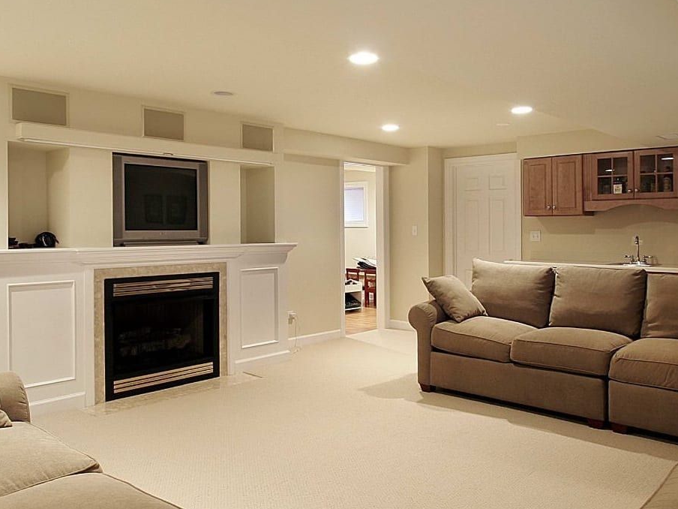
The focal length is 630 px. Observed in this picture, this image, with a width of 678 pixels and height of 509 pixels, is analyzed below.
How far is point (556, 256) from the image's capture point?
7.06m

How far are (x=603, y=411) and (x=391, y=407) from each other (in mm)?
1330

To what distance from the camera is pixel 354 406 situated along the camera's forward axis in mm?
4433

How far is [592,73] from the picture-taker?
3.30 meters

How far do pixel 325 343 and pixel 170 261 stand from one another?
2.57 m

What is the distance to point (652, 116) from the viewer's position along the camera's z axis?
184 inches

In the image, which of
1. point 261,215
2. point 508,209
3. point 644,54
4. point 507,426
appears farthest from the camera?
point 508,209

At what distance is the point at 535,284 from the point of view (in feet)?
16.4

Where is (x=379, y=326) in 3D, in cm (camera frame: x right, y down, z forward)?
(50, 91, 793)

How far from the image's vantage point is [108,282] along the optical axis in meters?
4.48

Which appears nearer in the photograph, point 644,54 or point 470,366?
point 644,54

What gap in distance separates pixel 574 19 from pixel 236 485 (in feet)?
8.15

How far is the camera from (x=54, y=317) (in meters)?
4.18

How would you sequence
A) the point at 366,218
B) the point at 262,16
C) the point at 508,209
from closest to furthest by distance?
the point at 262,16, the point at 508,209, the point at 366,218

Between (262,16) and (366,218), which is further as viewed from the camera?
(366,218)

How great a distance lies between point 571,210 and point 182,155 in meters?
4.03

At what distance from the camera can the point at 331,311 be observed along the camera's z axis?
23.5 ft

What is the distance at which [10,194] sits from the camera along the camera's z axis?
4.48 metres

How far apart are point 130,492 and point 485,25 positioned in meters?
2.05

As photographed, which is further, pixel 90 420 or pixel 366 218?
pixel 366 218

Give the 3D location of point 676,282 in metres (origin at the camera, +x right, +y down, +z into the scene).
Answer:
(2.23, 0.19, 4.37)

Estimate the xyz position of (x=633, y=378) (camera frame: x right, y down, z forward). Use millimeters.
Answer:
(1719, 732, 3827)

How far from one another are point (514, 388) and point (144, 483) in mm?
2533
